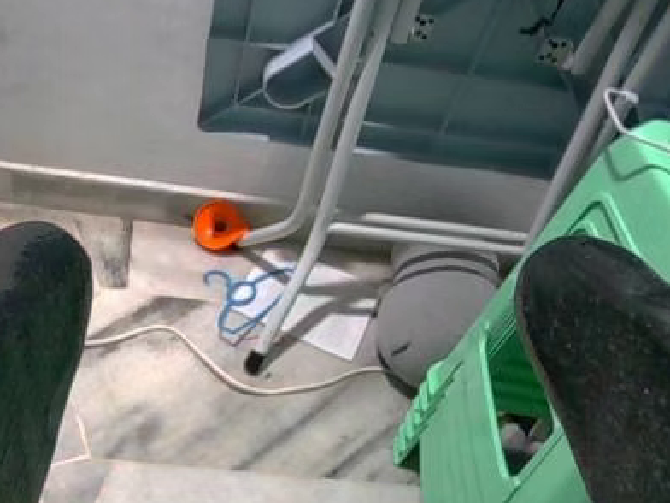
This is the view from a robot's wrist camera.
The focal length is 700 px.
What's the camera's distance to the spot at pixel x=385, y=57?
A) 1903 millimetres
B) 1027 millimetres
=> B
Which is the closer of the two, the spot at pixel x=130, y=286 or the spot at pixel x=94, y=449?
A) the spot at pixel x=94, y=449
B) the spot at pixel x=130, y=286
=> A
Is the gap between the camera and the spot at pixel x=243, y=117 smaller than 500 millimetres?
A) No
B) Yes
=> A
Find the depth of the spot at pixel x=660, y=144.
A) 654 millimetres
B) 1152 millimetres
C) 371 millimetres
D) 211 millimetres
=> A
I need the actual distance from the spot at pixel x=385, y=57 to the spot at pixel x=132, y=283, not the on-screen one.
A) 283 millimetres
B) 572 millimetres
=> B
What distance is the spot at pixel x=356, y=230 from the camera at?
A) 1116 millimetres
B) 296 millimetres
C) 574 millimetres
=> A
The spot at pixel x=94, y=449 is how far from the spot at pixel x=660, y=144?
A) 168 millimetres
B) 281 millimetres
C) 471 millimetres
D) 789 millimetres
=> D
